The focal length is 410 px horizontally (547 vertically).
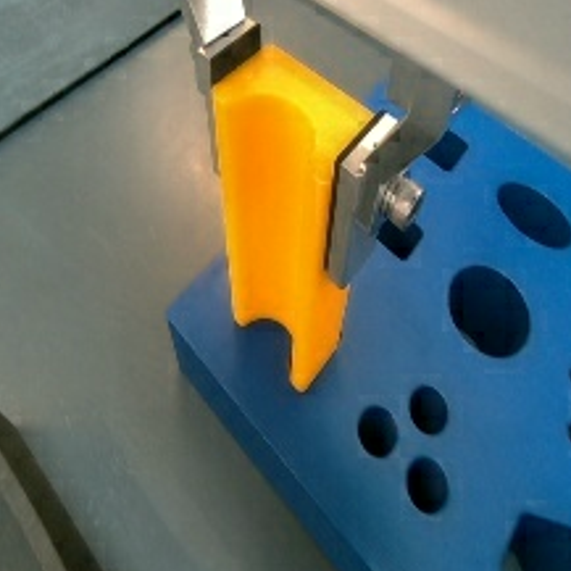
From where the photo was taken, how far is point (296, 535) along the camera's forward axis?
0.22m

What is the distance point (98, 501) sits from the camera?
0.711ft

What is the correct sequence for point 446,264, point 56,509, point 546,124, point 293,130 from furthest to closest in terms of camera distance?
point 446,264 > point 56,509 > point 293,130 > point 546,124

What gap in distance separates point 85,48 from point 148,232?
0.540 feet

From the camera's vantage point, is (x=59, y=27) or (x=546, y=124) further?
(x=59, y=27)

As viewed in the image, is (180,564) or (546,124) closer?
(546,124)

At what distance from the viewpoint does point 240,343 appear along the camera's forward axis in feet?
0.68

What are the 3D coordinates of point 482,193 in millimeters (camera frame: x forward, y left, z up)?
(260, -122, 43)

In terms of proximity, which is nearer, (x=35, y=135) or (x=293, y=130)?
(x=293, y=130)

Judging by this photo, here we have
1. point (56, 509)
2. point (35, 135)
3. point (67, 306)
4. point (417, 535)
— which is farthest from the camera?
point (35, 135)

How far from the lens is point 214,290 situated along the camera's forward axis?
0.22m

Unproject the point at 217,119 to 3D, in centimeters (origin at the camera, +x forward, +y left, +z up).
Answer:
(13.2, 2.2, 4.0)

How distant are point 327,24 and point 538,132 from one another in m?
0.39

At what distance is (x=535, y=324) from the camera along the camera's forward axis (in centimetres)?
22.2

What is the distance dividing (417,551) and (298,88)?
0.476 feet

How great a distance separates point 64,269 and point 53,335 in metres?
0.04

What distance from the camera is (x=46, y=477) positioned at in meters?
0.22

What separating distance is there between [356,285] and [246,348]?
6.6cm

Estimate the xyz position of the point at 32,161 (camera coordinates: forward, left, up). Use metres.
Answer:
(0.316, 0.201, 0.074)

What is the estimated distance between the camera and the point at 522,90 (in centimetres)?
6.7

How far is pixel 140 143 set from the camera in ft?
1.08

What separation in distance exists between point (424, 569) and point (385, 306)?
3.72 inches

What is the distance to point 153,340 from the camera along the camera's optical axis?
258mm
